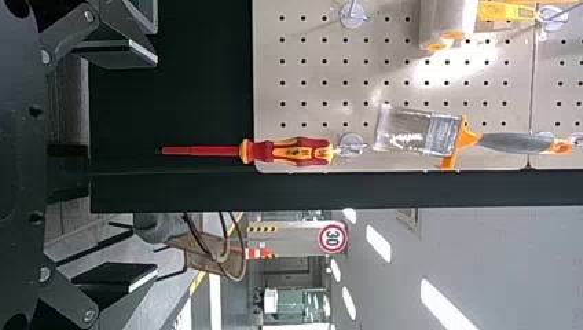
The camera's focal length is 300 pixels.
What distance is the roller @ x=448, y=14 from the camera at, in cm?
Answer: 32.5 cm
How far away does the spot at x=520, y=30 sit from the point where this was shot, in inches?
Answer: 16.5 in
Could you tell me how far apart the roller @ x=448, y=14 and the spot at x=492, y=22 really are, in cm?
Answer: 14.8 cm
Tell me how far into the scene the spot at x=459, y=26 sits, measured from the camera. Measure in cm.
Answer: 32.7 cm
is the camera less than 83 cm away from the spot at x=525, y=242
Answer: no
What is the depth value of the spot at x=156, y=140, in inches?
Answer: 18.0 in
